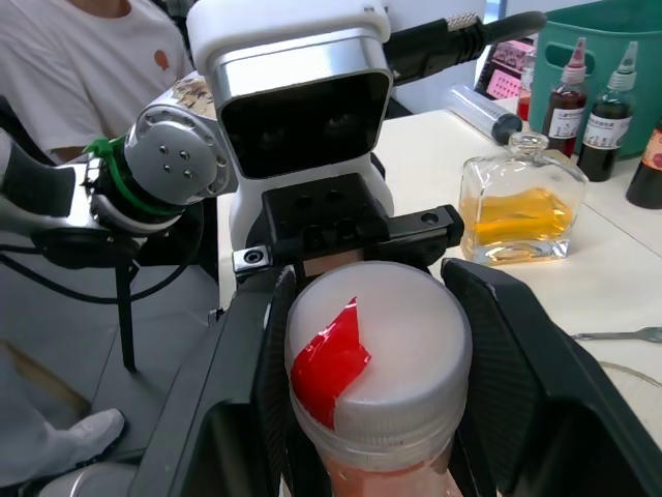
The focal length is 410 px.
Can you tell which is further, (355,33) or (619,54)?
(619,54)

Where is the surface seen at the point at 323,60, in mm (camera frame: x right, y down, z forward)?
(-2, -40, 88)

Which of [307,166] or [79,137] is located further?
[79,137]

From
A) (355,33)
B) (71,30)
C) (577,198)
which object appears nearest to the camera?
(355,33)

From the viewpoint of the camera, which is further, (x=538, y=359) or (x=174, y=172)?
(x=174, y=172)

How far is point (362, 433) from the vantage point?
70 mm

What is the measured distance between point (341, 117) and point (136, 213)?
0.632ft

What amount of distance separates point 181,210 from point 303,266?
0.578 feet

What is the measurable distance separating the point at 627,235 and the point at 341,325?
0.436 m

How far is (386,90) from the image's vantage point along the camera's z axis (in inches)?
3.94

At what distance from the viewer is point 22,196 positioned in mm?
241

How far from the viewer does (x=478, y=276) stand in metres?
0.078

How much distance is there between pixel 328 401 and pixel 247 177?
76 millimetres

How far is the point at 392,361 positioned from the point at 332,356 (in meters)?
0.011

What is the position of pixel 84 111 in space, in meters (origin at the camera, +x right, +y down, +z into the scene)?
(-0.508, -0.274, 0.826)

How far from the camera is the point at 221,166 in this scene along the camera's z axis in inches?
8.63

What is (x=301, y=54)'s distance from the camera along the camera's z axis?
88 millimetres

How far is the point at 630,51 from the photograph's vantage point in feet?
1.319

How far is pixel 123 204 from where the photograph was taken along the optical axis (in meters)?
0.248

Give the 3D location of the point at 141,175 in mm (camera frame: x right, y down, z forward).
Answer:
(-106, -39, 226)

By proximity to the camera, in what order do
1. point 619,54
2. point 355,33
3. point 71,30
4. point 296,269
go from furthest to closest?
point 71,30 > point 619,54 > point 296,269 > point 355,33

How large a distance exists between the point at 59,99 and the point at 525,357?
38.69 inches

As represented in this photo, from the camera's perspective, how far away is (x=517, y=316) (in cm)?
6.7
